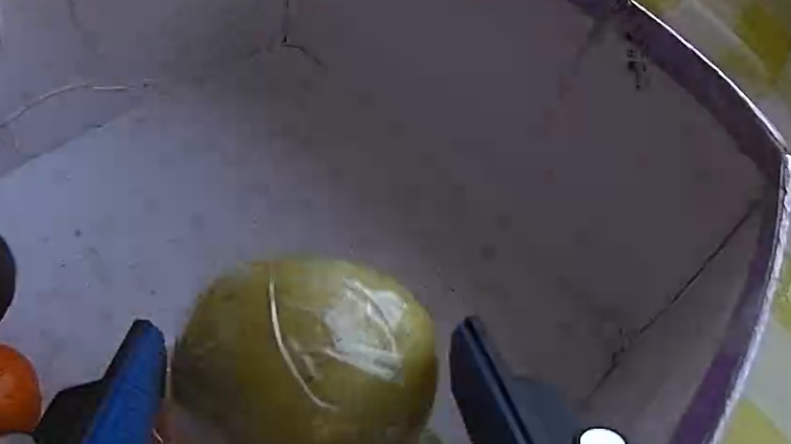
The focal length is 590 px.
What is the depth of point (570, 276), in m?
0.235
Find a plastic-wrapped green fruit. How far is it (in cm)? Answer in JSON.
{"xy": [304, 369], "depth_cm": 9.9}
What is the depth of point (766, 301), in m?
0.100
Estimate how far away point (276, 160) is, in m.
0.274
